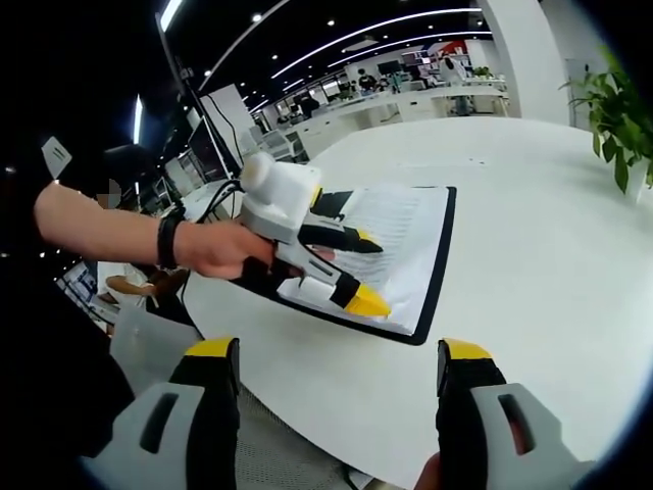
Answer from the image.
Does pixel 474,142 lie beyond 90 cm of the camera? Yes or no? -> no
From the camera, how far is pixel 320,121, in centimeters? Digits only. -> 256.4
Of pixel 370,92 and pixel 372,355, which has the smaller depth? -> pixel 372,355
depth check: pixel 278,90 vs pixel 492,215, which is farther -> pixel 278,90
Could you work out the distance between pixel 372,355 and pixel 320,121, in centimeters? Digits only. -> 300.2
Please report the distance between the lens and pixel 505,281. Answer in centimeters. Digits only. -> 19.9
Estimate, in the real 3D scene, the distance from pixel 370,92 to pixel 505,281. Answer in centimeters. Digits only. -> 602.6
